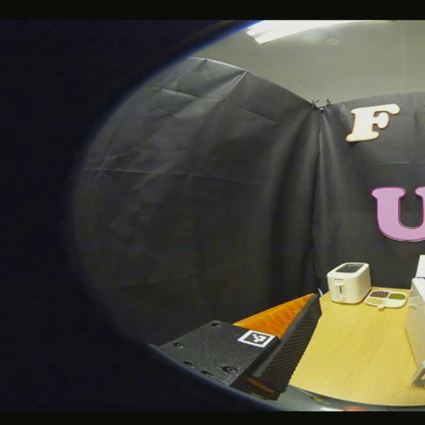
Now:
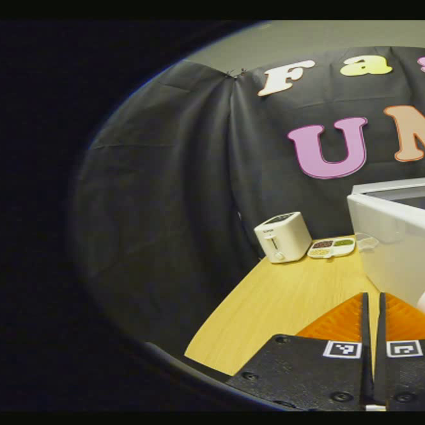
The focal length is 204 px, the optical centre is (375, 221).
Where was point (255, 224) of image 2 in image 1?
[327, 267]
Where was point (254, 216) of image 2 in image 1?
[327, 259]
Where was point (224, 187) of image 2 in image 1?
[305, 225]
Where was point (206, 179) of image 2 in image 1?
[289, 217]
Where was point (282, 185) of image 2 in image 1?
[358, 237]
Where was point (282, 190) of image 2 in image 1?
[357, 241]
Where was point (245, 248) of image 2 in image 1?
[309, 279]
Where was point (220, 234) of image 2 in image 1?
[292, 264]
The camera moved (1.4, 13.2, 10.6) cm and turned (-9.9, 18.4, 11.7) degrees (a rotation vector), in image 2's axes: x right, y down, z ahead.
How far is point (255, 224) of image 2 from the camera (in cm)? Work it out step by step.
Match in image 1: (327, 267)
Lens distortion: too large to triangulate
Depth by eye ≈ 77.8 cm
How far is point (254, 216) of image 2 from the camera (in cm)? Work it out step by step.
Match in image 1: (327, 259)
Lens distortion: too large to triangulate
Depth by eye ≈ 76.6 cm
